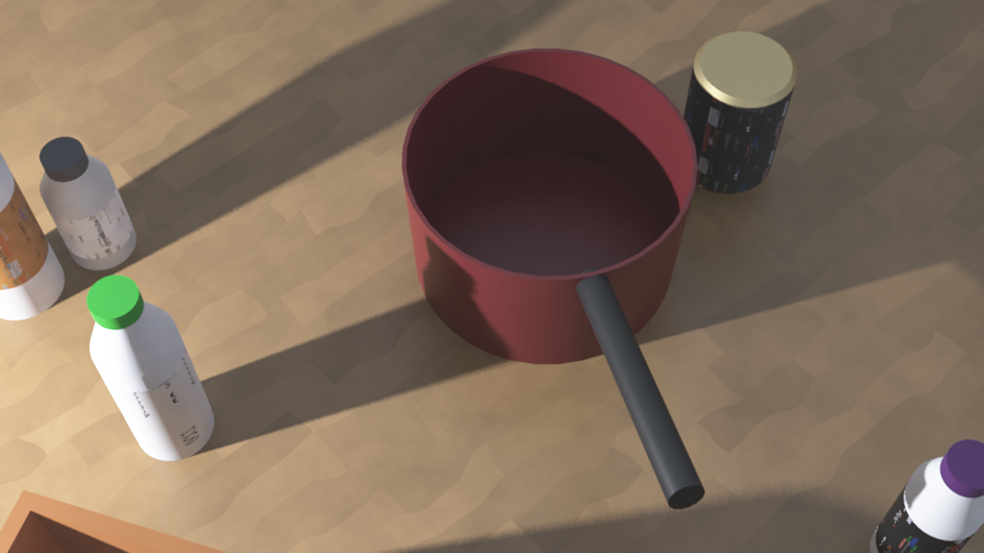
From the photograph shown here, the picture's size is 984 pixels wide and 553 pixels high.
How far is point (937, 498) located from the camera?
0.711 meters

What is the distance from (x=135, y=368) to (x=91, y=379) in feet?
0.506

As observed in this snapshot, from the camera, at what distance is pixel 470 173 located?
97.6 centimetres

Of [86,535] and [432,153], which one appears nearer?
[86,535]

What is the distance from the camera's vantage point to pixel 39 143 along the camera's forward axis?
1.001m

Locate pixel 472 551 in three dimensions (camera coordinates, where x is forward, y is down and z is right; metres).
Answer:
(0.811, 0.179, -0.013)

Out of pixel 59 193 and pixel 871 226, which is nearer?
pixel 59 193

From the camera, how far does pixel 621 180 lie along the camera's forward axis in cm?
97.2

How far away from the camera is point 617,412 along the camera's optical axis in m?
0.866

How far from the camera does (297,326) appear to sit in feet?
2.970

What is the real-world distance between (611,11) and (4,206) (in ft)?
1.733

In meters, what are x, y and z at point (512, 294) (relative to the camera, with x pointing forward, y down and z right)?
(0.810, 0.012, 0.013)

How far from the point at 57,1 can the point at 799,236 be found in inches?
26.09

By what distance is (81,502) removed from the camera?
0.831m

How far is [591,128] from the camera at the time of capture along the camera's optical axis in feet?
3.130

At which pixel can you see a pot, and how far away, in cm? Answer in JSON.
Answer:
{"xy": [556, 206], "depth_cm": 95.8}

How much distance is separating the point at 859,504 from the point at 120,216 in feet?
1.828

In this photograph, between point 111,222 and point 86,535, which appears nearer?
point 86,535
